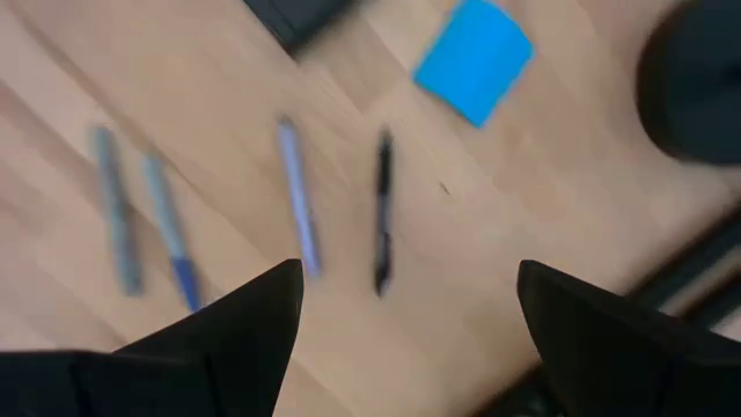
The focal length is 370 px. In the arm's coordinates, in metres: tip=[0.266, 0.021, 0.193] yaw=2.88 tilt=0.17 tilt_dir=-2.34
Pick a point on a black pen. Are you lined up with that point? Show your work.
Black pen: pixel (384, 151)
Spot straight below the gripper: (365, 180)
Offset right in the image: about 0.016 m
Offset up in the image: about 0.024 m
Image right, in the arm's axes = (cos(yaw), sin(yaw)) = (cos(2.88), sin(2.88)) = (-0.966, 0.259)
Image up, in the arm's axes = (-sin(yaw), cos(yaw)) = (-0.259, -0.966)
Move = offset right * image right + offset up * image up = 0.016 * (-0.966, 0.259) + 0.024 * (-0.259, -0.966) = (-0.022, -0.019) m
Target = tip + move = (0.266, 0.021) + (-0.022, -0.019) = (0.244, 0.002) m
Length of the move = sqrt((-0.022)^2 + (-0.019)^2) = 0.029 m
Lined up (within 0.02 m)? 0.029 >= 0.02, so no
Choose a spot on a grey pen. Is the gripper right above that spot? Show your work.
Grey pen: pixel (104, 146)
Spot straight below the gripper: (365, 180)
Offset right in the image: about -0.200 m
Offset up in the image: about 0.029 m
Image right, in the arm's axes = (cos(yaw), sin(yaw)) = (cos(2.88), sin(2.88)) = (-0.966, 0.259)
Image up, in the arm's axes = (-sin(yaw), cos(yaw)) = (-0.259, -0.966)
Move = offset right * image right + offset up * image up = -0.200 * (-0.966, 0.259) + 0.029 * (-0.259, -0.966) = (0.186, -0.080) m
Target = tip + move = (0.266, 0.021) + (0.186, -0.080) = (0.452, -0.059) m
Length of the move = sqrt(0.186^2 + (-0.080)^2) = 0.202 m
Lined up (within 0.02 m)? 0.202 >= 0.02, so no
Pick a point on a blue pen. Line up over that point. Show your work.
Blue pen: pixel (183, 266)
Spot straight below the gripper: (365, 180)
Offset right in the image: about -0.149 m
Offset up in the image: about -0.069 m
Image right, in the arm's axes = (cos(yaw), sin(yaw)) = (cos(2.88), sin(2.88)) = (-0.966, 0.259)
Image up, in the arm's axes = (-sin(yaw), cos(yaw)) = (-0.259, -0.966)
Move = offset right * image right + offset up * image up = -0.149 * (-0.966, 0.259) + (-0.069) * (-0.259, -0.966) = (0.162, 0.028) m
Target = tip + move = (0.266, 0.021) + (0.162, 0.028) = (0.428, 0.049) m
Length of the move = sqrt(0.162^2 + 0.028^2) = 0.164 m
Lined up already (within 0.02 m)? 0.164 >= 0.02, so no
